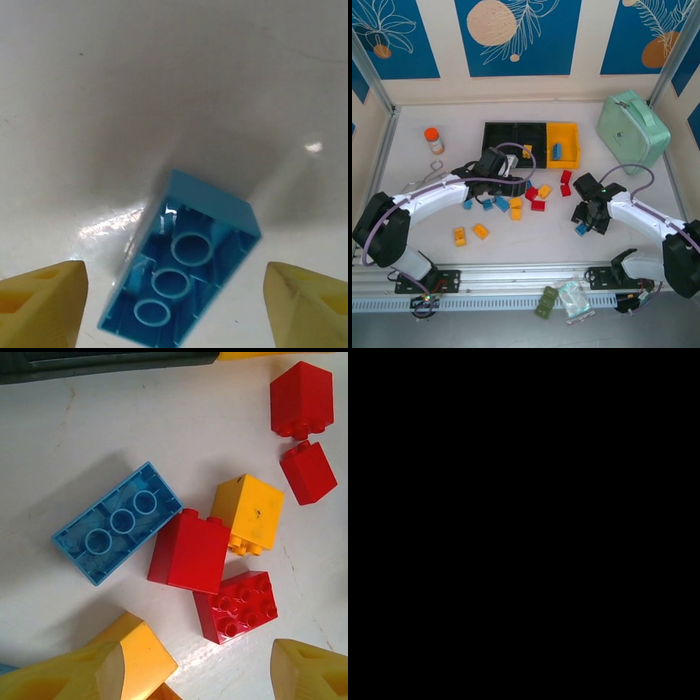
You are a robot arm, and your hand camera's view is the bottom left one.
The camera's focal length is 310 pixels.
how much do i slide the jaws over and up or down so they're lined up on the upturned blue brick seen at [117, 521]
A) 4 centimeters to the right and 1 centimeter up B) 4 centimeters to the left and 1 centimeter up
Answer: B
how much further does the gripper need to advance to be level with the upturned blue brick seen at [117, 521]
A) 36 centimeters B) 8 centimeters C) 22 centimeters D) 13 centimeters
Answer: B
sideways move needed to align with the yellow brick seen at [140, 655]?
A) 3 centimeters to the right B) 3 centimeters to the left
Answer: B
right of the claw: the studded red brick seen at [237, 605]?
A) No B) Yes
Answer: B
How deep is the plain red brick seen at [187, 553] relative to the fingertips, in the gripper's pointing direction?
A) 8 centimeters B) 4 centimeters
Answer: A
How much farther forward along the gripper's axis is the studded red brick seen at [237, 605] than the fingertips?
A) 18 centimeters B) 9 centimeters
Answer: B
